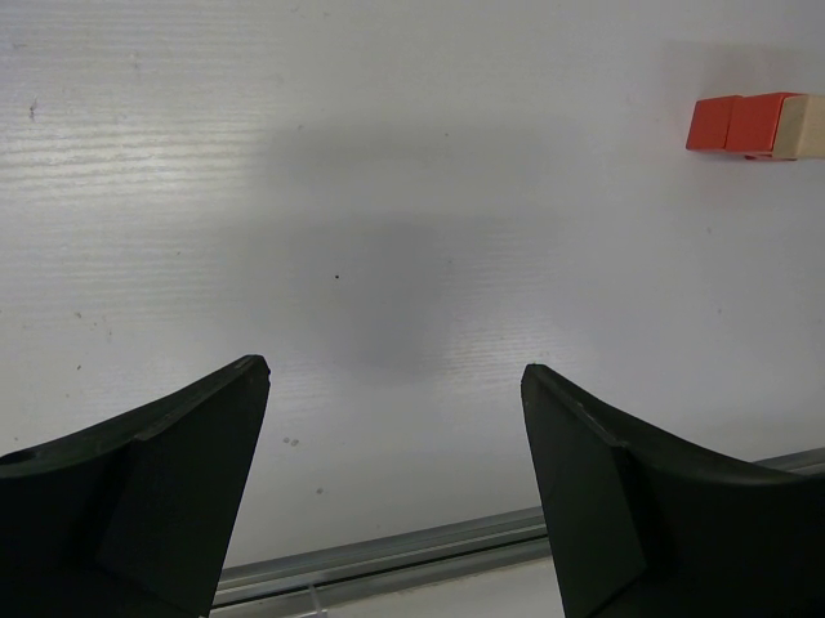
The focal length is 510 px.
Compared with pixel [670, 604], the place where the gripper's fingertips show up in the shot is higher.
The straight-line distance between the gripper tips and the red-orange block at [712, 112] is 27.8 cm.
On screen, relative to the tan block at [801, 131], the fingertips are lower.
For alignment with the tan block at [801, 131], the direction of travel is right.
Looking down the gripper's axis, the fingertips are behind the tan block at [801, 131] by 15.1 cm.
